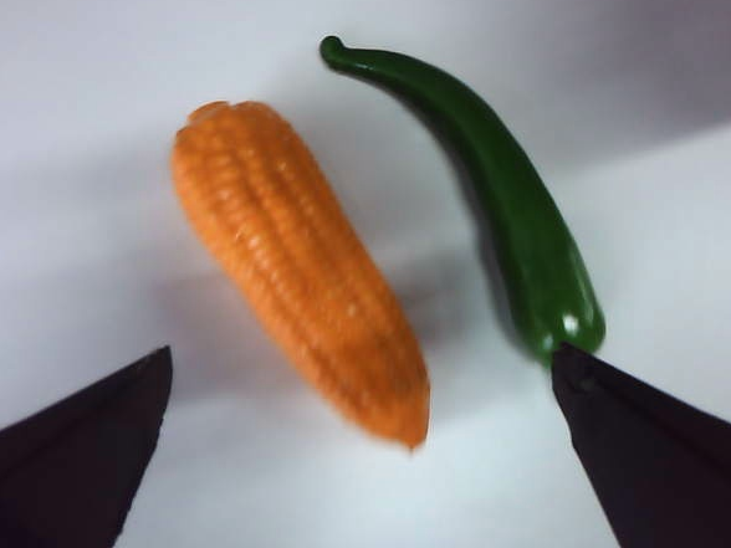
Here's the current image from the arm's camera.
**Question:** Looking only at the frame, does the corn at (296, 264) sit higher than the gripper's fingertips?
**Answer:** Yep

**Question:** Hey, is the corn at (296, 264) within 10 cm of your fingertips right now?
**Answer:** Yep

